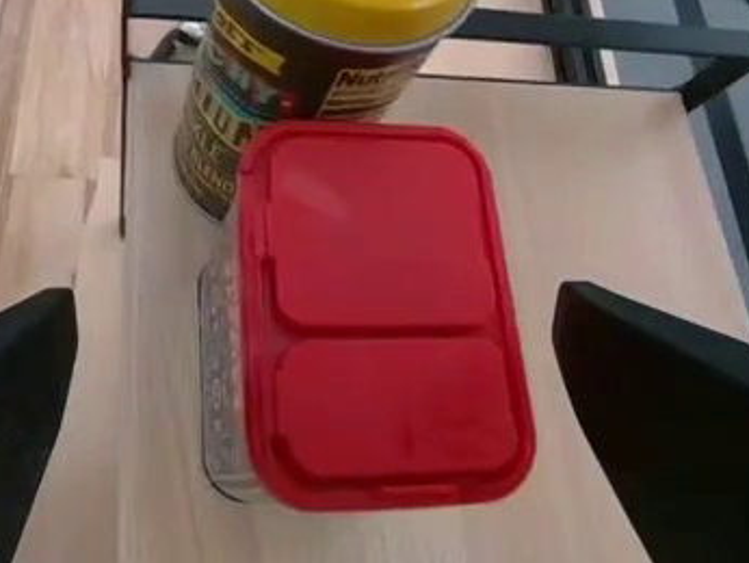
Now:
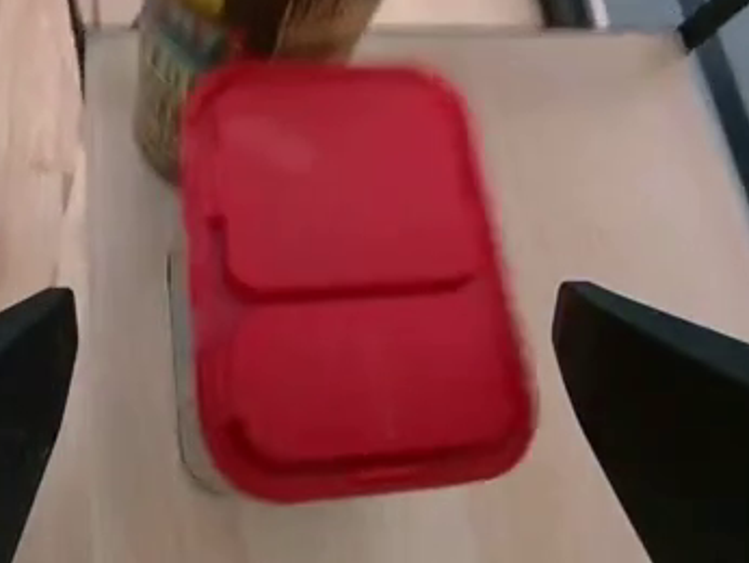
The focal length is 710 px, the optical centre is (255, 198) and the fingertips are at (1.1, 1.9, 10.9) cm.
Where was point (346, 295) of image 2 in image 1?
[377, 334]
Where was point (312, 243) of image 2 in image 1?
[350, 286]
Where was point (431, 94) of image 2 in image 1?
[458, 156]
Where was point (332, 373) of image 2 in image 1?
[363, 402]
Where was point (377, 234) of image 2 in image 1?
[406, 282]
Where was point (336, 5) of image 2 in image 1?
[379, 77]
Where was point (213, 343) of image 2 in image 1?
[261, 369]
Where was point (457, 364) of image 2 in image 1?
[471, 400]
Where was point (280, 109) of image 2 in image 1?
[326, 165]
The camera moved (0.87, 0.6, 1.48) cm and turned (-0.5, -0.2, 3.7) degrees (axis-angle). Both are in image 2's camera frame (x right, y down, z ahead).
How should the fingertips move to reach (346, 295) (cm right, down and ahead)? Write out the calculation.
Match in image 1: (377, 334)
Lens distortion: small
With the camera's turn undone = (377, 334) rotated by (0.5, 0.2, -3.7) degrees = (388, 319)
Shift in x = 388 - 346 = 42 px
Pixels from centre = 388 - 255 = 133 px
Depth = (focal length * move right - pixels from centre * move ahead) / shift = (710 * 0.87 - 133 * 1.48) / 42 = (617.7 - 196.84) / 42 = 420.86 / 42 = 10.0 cm
Right of the camera = (x - centre x) * depth / focal length = (346 - 255) * 10.0 / 710 = 1.3 cm
Down from the camera = (y - centre y) * depth / focal length = (295 - 198) * 10.0 / 710 = 1.4 cm
Offset = (right, down, depth) - fingertips = (1.3, 1.4, 10.0) - (1.1, 1.9, 10.9) = (0.2, -0.5, -0.9) cm
Would the fingertips close on that exact spot? yes
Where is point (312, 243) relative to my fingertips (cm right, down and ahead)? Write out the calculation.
Match in image 1: (350, 286)
Lens distortion: small
With the camera's turn undone = (350, 286) rotated by (0.5, 0.2, -3.7) degrees = (358, 273)
Shift in x = 358 - 312 = 46 px
Pixels from centre = 358 - 255 = 103 px
Depth = (focal length * move right - pixels from centre * move ahead) / shift = (710 * 0.87 - 103 * 1.48) / 46 = (617.7 - 152.44) / 46 = 465.26 / 46 = 10.1 cm
Right of the camera = (x - centre x) * depth / focal length = (312 - 255) * 10.1 / 710 = 0.8 cm
Down from the camera = (y - centre y) * depth / focal length = (243 - 198) * 10.1 / 710 = 0.6 cm
Offset = (right, down, depth) - fingertips = (0.8, 0.6, 10.1) - (1.1, 1.9, 10.9) = (-0.3, -1.3, -0.8) cm
Would the fingertips close on that exact spot? maybe
